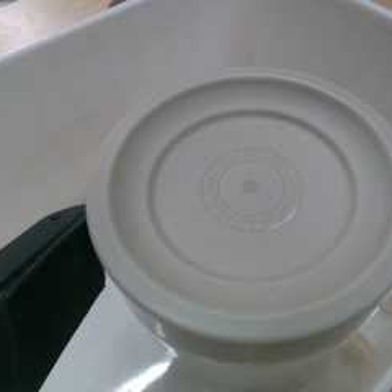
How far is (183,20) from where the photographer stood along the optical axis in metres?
0.146

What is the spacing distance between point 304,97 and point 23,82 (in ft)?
0.308

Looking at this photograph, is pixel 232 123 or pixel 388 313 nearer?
pixel 232 123

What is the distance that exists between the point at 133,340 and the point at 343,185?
11.4 cm

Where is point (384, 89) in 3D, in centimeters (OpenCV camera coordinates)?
(7.2, -4.1, 12.7)

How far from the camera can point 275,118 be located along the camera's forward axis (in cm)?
9.8

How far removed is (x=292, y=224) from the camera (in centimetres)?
8.0

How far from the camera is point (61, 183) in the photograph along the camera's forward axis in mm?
160

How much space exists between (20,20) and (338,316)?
34.8 centimetres

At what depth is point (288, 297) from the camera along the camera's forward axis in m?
0.069

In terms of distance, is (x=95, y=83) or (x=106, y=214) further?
(x=95, y=83)

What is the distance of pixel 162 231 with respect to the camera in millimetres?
83

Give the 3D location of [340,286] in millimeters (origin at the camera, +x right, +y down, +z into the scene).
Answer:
(29, 18, 68)

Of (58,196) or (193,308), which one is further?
(58,196)

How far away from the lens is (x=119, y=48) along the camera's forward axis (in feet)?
0.455

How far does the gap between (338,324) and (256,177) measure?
4.0 cm

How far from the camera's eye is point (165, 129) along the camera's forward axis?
0.098 meters
